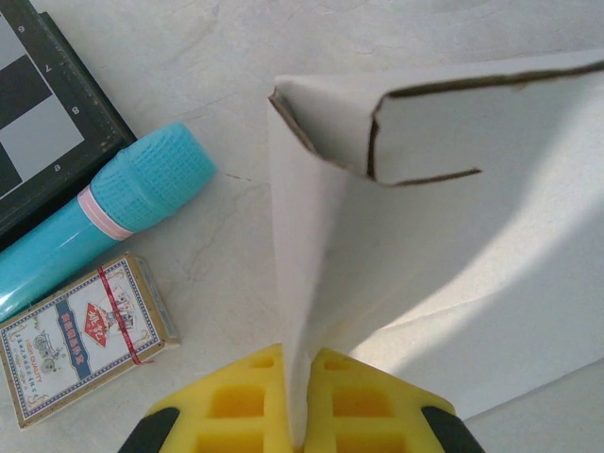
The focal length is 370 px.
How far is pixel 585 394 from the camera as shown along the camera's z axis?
0.180 metres

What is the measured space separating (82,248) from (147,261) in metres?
0.037

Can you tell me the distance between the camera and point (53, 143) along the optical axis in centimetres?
20.9

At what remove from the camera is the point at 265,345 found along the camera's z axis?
20.5 centimetres

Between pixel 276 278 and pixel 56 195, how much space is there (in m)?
0.130

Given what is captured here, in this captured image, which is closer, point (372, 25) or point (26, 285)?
point (26, 285)

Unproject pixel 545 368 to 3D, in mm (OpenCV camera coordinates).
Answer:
(121, 68, 178)

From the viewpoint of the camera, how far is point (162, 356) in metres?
0.210

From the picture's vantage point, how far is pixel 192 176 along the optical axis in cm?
20.6

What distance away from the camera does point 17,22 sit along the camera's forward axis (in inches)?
9.35

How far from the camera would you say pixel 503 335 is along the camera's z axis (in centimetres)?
17.4

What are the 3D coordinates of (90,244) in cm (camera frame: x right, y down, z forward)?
(-11.4, 0.9, 20.3)

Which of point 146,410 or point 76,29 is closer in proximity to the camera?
point 146,410

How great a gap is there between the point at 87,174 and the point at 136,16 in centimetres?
15.5

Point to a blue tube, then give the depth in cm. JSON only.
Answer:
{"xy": [105, 222], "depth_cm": 19.9}

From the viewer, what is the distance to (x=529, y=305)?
17.3 centimetres

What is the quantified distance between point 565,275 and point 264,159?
6.77 inches

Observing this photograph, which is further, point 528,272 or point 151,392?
point 151,392
